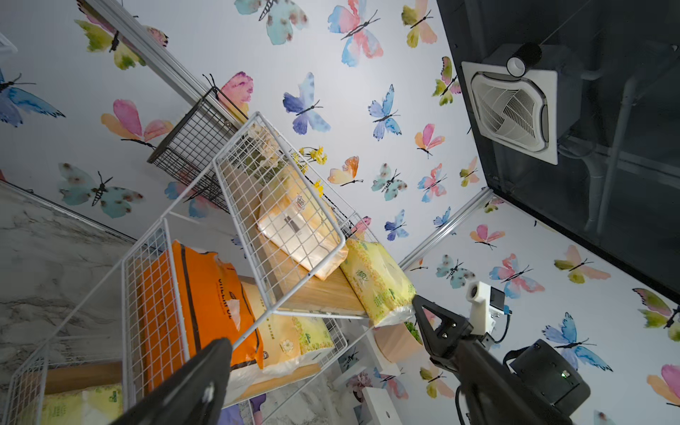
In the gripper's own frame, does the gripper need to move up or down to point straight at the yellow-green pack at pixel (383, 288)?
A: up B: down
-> B
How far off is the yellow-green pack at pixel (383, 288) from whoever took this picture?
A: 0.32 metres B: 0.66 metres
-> A
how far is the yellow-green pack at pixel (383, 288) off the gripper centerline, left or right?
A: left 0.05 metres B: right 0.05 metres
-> B
